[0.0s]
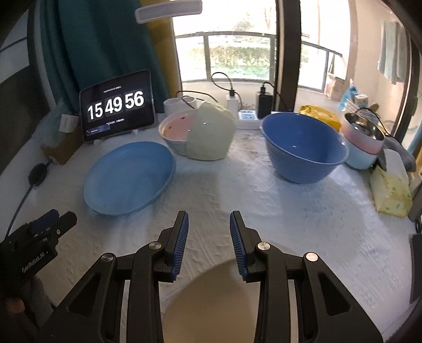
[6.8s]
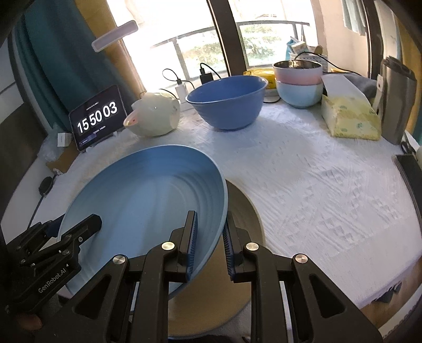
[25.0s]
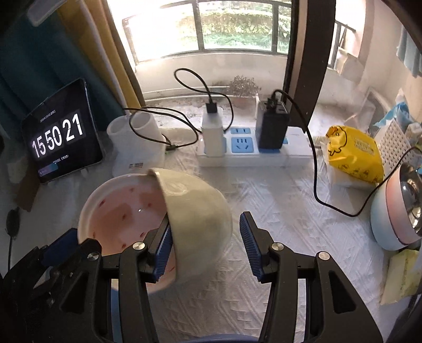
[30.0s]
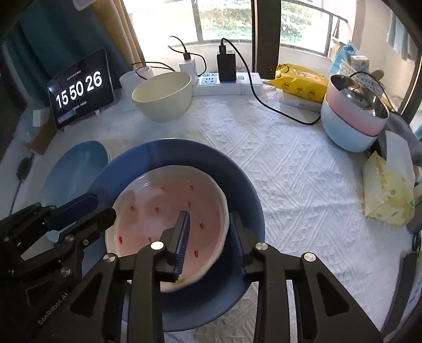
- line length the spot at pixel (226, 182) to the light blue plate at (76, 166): 30 cm
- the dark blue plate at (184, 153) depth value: 15 cm
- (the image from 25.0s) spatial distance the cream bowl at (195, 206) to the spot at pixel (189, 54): 178 cm
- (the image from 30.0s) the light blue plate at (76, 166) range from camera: 24 cm
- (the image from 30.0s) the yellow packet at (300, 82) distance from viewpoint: 24 cm
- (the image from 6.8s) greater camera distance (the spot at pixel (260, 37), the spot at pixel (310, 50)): the spot at pixel (260, 37)
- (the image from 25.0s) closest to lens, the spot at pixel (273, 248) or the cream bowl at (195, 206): the spot at pixel (273, 248)
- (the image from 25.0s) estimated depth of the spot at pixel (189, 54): 136 cm
